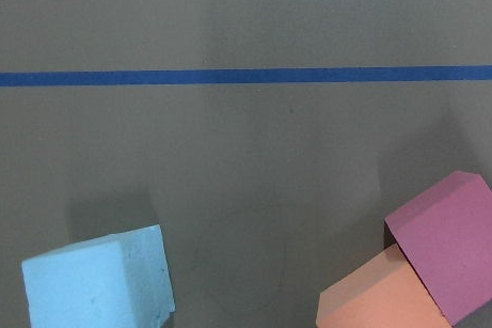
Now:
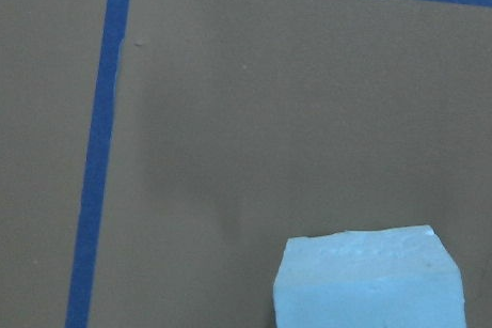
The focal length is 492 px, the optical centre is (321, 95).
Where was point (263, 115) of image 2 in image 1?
[55, 166]
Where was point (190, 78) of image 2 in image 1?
[10, 148]
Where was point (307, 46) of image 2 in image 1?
[79, 121]
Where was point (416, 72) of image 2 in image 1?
[145, 128]
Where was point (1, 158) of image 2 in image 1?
out of view
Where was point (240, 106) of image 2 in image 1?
[41, 162]
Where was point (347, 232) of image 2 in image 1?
[111, 233]
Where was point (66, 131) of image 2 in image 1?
out of view
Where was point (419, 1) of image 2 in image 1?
[144, 85]
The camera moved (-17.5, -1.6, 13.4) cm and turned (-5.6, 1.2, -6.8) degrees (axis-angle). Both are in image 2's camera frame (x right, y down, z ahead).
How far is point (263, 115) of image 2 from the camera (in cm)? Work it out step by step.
Same point in image 1: (55, 166)
Lens distortion: small
With the camera's turn undone = (55, 166) rotated by (5.6, -1.2, 6.8) degrees = (39, 85)
Parallax in x = 39 − 263 = -224 px
Pixels from centre = 39 − 321 = -282 px
Depth = (focal length × move right − pixels from centre × move ahead) / parallax = (492 × (-17.5) − (-282) × 13.4) / (-224) = (-8610 − (-3778.8)) / (-224) = -4831.2 / (-224) = 21.6 cm
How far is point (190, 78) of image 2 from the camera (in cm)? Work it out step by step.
Same point in image 1: (10, 148)
Lens distortion: small
With the camera's turn undone = (10, 148) rotated by (5.6, -1.2, 6.8) degrees = (-5, 62)
Parallax in x = -5 − 190 = -195 px
Pixels from centre = -5 − 321 = -326 px
Depth = (focal length × move right − pixels from centre × move ahead) / parallax = (492 × (-17.5) − (-326) × 13.4) / (-195) = (-8610 − (-4368.4)) / (-195) = -4241.6 / (-195) = 21.8 cm
